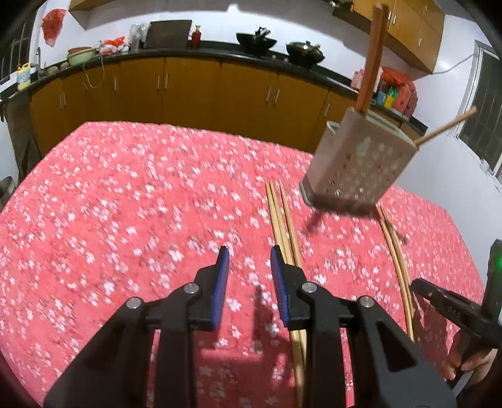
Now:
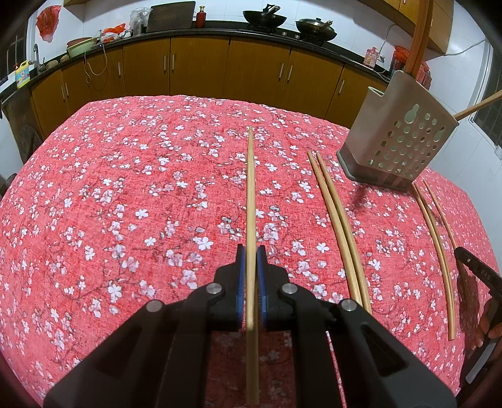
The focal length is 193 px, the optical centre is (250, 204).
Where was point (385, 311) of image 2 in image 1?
hidden
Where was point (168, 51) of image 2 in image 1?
[162, 70]
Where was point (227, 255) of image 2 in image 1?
[194, 265]
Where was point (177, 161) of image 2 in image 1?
[160, 189]
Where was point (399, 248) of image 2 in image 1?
[349, 266]
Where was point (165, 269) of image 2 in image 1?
[147, 272]
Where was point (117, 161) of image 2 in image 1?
[112, 185]
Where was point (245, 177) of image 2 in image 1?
[213, 205]
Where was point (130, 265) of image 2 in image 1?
[122, 269]
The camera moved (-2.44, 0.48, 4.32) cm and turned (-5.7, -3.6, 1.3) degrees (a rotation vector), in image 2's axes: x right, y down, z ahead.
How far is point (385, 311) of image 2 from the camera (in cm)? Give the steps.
Match in image 1: hidden, so can't triangulate
Estimated depth ≈ 11.0 cm
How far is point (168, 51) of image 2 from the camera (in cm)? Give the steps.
Match in image 1: (162, 70)
Lens distortion: too large to triangulate
Estimated depth ≈ 84.3 cm
